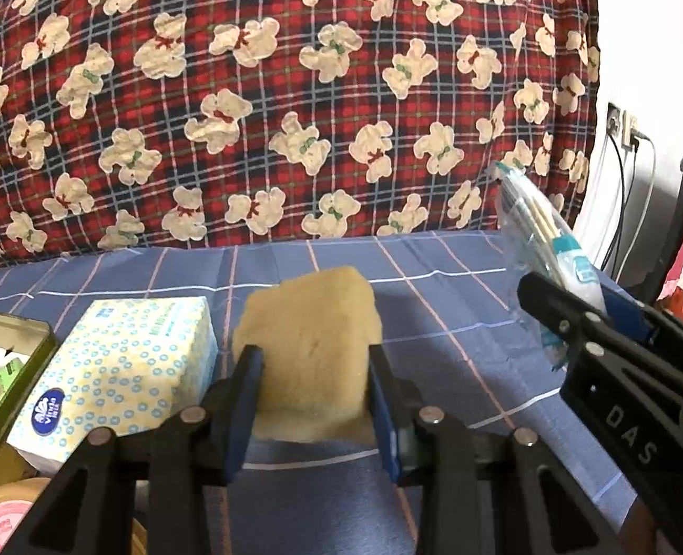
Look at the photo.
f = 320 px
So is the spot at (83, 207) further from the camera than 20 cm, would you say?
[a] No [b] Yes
[b]
